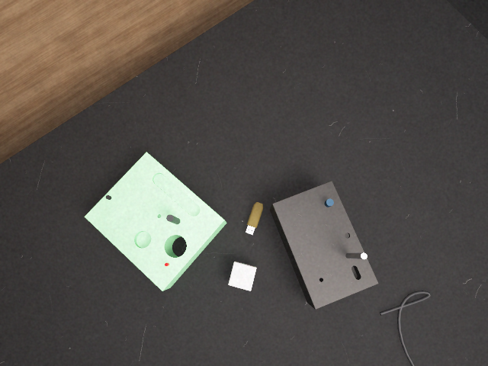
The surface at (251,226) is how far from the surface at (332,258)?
5.2 inches

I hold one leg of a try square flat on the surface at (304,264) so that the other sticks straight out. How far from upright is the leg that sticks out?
0 degrees

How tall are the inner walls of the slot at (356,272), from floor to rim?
0.6 inches

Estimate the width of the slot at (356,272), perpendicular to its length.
0.3 inches

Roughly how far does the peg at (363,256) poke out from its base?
2.4 inches

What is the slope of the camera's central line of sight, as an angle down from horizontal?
78 degrees

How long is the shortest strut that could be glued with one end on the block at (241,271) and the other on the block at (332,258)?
2.1 inches

